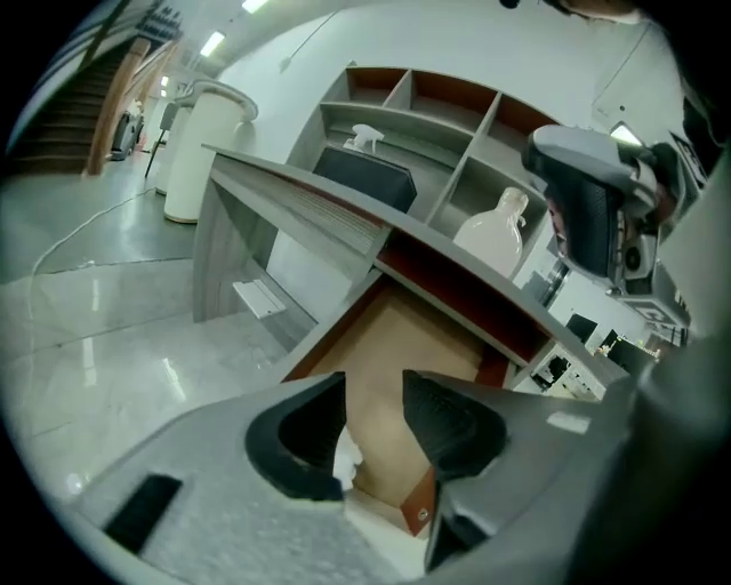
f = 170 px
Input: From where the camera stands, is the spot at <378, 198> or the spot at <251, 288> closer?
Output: the spot at <378, 198>
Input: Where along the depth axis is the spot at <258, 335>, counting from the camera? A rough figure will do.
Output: approximately 0.71 m
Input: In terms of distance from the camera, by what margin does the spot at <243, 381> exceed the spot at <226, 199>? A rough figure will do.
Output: approximately 0.10 m
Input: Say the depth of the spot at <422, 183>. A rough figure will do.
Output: approximately 0.51 m
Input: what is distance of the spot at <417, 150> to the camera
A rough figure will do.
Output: approximately 0.48 m
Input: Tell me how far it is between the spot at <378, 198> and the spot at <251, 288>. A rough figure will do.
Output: approximately 0.59 m
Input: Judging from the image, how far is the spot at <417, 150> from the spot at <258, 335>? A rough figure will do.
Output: approximately 1.00 m
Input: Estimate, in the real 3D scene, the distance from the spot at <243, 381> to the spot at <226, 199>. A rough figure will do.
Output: approximately 0.68 m
